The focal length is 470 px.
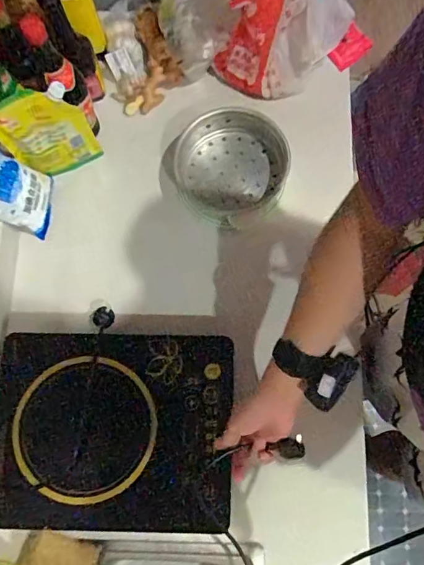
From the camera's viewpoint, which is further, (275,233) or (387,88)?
(387,88)

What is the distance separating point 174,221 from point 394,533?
3.545 ft

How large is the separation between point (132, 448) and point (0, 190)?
1.450ft

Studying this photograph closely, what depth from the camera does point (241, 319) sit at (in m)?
0.76

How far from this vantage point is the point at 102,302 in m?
0.80

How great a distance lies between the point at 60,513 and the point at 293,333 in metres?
0.41

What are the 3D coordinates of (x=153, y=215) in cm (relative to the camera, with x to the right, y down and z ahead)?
(-10.1, -11.4, 83.8)

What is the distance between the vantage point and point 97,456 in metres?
0.66

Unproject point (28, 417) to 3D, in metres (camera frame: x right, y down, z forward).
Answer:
(-0.265, 0.197, 0.678)

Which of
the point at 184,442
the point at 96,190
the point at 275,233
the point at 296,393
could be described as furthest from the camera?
the point at 96,190

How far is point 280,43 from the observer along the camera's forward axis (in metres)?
0.78

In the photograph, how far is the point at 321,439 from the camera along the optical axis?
2.274ft

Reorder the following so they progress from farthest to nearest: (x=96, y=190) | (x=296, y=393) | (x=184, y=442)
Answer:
(x=96, y=190) → (x=184, y=442) → (x=296, y=393)

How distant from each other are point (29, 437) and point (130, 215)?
40.9cm

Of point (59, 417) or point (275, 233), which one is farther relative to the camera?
point (275, 233)

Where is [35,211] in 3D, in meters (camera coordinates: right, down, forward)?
(-0.286, -0.112, 0.789)

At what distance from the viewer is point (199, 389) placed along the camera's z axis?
68.0 centimetres

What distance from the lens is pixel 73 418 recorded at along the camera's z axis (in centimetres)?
68.0

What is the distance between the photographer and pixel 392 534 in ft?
4.10

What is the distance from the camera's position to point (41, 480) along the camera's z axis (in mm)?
649

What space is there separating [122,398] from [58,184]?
1.306 feet

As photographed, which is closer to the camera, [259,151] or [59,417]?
[59,417]

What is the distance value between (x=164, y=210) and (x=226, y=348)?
28.3cm
